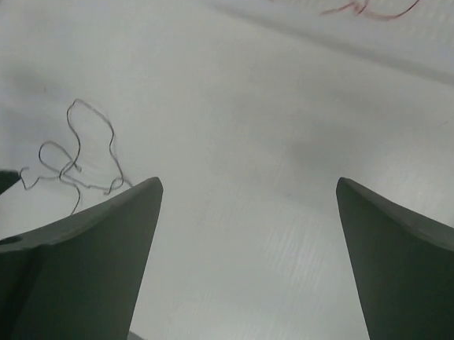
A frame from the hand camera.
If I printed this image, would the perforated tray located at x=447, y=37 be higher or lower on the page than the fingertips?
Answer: higher
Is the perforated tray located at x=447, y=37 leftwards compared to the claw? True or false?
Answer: false
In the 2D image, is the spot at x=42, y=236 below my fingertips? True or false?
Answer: true
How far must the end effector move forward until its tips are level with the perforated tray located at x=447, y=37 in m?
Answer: 0.178 meters
